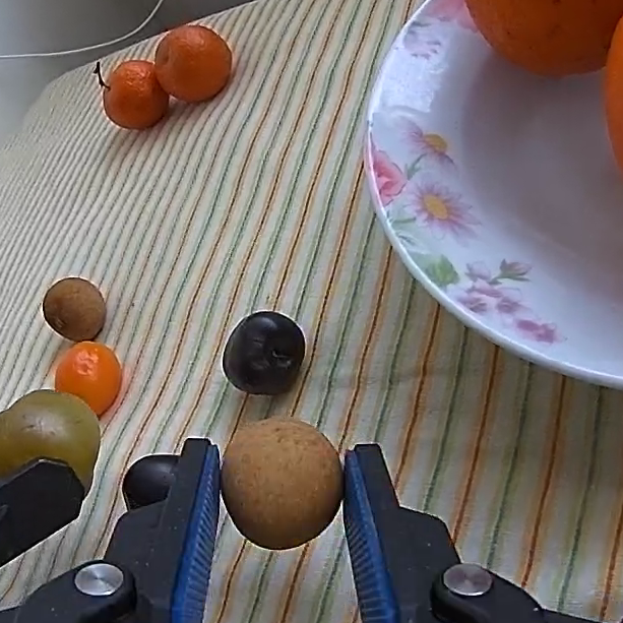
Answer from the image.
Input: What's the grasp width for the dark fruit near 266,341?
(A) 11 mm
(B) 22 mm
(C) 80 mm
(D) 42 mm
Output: (B) 22 mm
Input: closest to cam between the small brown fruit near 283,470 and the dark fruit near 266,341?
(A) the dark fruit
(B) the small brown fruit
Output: (B) the small brown fruit
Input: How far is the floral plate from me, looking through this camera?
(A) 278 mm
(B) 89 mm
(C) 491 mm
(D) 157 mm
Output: (D) 157 mm
